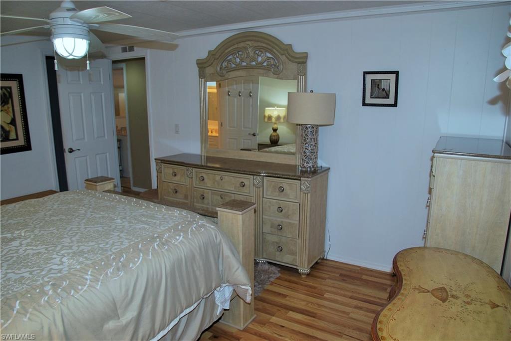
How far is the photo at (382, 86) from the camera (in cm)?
299.0
